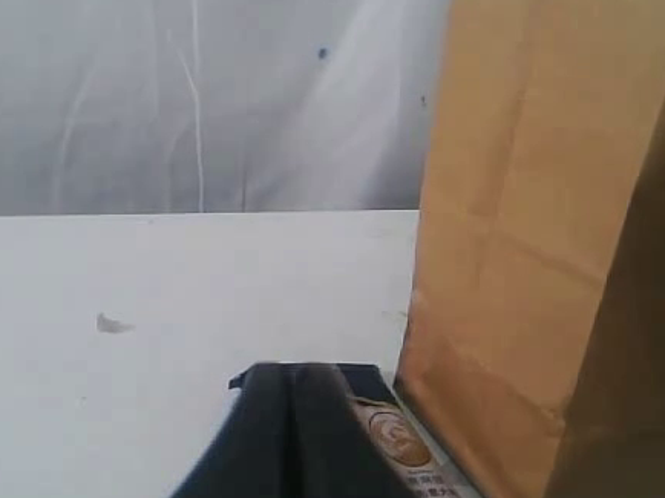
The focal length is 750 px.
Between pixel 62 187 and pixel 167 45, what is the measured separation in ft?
0.617

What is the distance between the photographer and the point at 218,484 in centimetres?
8.2

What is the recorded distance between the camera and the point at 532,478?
347mm

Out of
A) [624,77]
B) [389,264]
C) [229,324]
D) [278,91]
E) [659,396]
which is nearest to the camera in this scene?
[624,77]

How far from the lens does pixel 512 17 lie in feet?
0.967

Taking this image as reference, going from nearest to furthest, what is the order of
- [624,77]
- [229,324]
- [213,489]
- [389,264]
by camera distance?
[213,489], [624,77], [229,324], [389,264]

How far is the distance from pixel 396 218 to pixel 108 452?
0.431m

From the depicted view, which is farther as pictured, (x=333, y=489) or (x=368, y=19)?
(x=368, y=19)

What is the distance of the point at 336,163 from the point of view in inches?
32.90

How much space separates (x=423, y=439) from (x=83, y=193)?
1.640ft

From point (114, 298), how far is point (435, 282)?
271 mm

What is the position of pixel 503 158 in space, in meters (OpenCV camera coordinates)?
(0.071, -0.038, 0.318)

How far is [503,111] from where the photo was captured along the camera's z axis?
1.015 ft

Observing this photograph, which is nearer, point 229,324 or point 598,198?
point 598,198

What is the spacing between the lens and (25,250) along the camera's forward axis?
2.039ft

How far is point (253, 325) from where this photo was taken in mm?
532

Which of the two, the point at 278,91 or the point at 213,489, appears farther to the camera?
the point at 278,91

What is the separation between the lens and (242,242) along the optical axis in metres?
0.672

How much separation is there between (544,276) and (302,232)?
1.338 feet

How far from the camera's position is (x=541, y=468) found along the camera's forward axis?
34.1 cm

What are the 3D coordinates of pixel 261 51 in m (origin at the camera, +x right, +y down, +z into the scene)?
(-0.072, -0.201, 0.755)

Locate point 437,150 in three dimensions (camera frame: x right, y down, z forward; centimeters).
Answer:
(4.8, -4.5, 35.1)

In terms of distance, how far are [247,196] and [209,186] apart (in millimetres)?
46
